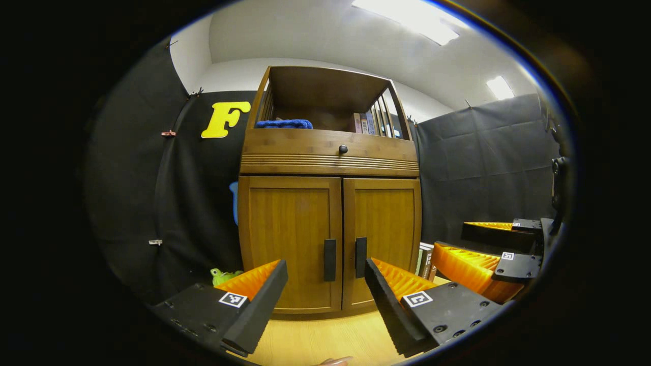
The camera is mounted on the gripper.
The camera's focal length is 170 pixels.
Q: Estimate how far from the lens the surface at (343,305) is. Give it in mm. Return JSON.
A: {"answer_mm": 408}
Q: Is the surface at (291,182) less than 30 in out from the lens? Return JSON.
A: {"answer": true}
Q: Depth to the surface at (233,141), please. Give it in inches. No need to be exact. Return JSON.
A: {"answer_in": 32}
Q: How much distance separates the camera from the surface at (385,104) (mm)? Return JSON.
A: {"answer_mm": 707}
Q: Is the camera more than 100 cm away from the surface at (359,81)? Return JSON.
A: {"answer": false}
